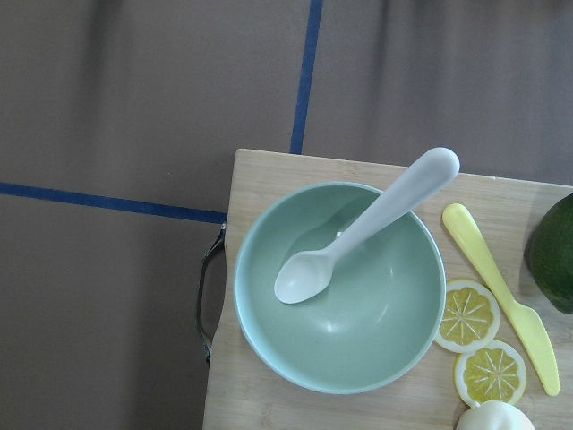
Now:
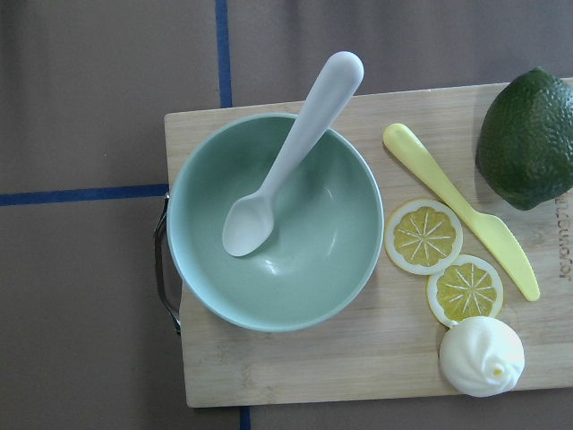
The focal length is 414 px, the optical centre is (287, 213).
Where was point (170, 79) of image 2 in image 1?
[247, 114]
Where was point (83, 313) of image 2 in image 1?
[115, 322]
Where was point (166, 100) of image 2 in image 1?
[238, 133]
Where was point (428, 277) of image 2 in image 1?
[459, 354]
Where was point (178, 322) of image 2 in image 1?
[210, 350]
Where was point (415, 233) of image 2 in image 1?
[455, 311]
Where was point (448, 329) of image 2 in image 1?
[468, 408]
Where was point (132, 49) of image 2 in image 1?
[216, 77]
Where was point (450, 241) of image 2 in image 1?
[487, 325]
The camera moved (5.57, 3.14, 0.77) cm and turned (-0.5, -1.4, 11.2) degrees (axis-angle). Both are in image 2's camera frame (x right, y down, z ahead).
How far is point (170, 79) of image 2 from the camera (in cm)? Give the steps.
In image 1: (247, 114)
Lens distortion: small
Corrected for the turn = (247, 114) rotated by (0.5, 1.4, -11.2) degrees = (238, 119)
Shift in x = 238 − 170 = 68 px
Pixels from centre = 238 − 287 = -49 px
Depth = (focal length × move right − pixels from centre × move ahead) ÷ shift = (414 × 5.57 − (-49) × 0.77) ÷ 68 = (2305.98 − (-37.73)) ÷ 68 = 2343.71 ÷ 68 = 34.5 cm
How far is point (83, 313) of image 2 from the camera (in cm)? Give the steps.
In image 1: (115, 322)
Lens distortion: small
Corrected for the turn = (115, 322) rotated by (0.5, 1.4, -11.2) degrees = (151, 347)
Shift in x = 151 − 83 = 68 px
Pixels from centre = 151 − 287 = -136 px
Depth = (focal length × move right − pixels from centre × move ahead) ÷ shift = (414 × 5.57 − (-136) × 0.77) ÷ 68 = (2305.98 − (-104.72)) ÷ 68 = 2410.7 ÷ 68 = 35.5 cm
